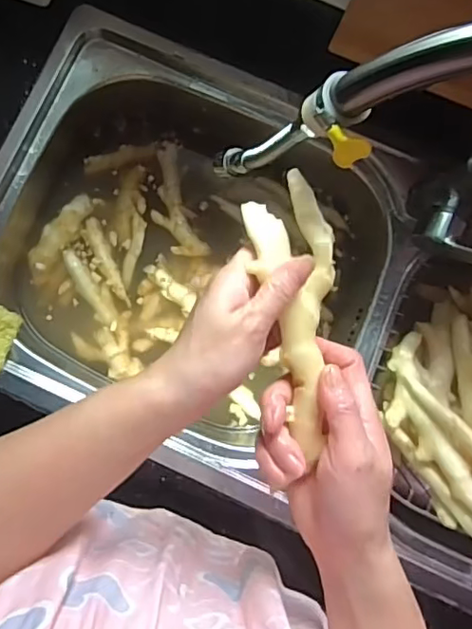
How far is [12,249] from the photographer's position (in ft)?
2.15

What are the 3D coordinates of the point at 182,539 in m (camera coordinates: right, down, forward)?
(-0.041, 0.162, 0.445)

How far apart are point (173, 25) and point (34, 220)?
0.980ft

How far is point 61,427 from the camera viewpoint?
1.088 ft

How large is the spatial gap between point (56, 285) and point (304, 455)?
1.386 ft

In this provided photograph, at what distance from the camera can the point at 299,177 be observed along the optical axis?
1.192 ft

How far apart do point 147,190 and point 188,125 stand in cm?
9.9

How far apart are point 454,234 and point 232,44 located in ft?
1.17

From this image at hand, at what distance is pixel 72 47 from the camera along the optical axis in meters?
0.58

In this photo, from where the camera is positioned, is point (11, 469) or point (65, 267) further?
point (65, 267)

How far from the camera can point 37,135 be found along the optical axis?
57.9cm

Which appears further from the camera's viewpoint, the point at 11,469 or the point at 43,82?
the point at 43,82

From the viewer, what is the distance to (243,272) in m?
0.36

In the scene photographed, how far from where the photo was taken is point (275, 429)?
0.36m

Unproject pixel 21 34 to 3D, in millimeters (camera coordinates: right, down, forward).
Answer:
(-247, -322, 598)

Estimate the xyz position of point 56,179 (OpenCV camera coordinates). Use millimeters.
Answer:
(-222, -167, 671)

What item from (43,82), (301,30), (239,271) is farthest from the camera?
(301,30)

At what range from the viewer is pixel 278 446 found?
1.199 ft

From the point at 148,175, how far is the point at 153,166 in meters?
0.01

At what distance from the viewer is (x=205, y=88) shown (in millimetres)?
615

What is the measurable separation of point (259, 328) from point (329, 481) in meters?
0.10

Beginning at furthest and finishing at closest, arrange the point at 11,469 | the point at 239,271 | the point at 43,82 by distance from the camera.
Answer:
1. the point at 43,82
2. the point at 239,271
3. the point at 11,469

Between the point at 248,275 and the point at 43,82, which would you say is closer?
the point at 248,275
